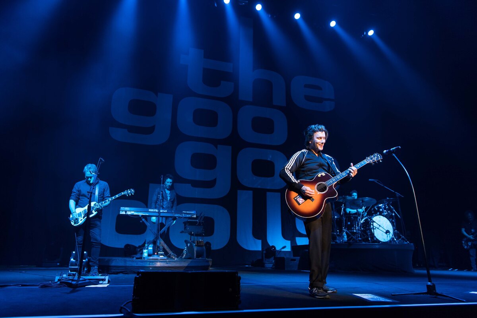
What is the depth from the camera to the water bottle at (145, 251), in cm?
641.4
